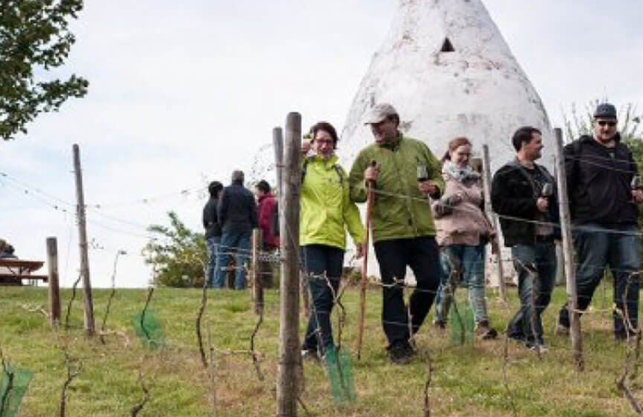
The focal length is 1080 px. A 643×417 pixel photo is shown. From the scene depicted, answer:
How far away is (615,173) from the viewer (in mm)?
7531

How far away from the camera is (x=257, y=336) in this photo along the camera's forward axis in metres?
8.79

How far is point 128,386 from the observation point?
722 cm

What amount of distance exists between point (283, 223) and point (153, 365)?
2.93m

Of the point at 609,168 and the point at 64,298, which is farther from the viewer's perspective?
the point at 64,298

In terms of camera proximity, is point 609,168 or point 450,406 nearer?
point 450,406

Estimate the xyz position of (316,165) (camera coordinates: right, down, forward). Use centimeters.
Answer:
(-3, -28, 700)

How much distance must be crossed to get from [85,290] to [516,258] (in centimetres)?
412

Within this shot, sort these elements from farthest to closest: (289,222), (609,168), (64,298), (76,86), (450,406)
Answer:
(76,86), (64,298), (609,168), (450,406), (289,222)

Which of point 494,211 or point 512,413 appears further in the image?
point 494,211

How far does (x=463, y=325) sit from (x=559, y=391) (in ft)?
4.33

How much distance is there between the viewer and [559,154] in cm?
723

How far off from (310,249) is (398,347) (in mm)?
902

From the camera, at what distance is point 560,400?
5.99 meters

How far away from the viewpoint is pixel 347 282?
6845 millimetres

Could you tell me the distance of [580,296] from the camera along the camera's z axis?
7798 millimetres

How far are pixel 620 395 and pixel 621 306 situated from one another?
187 centimetres

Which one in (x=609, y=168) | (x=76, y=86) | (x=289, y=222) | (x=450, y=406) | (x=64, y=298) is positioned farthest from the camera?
(x=76, y=86)

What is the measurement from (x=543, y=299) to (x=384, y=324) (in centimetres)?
132

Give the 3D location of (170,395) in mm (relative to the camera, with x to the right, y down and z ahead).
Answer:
(-936, 1162, 6657)

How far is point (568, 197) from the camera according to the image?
24.5ft

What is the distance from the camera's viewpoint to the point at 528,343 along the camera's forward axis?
24.5 feet

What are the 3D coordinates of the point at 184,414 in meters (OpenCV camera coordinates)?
(-0.79, 1.18, 6.17)
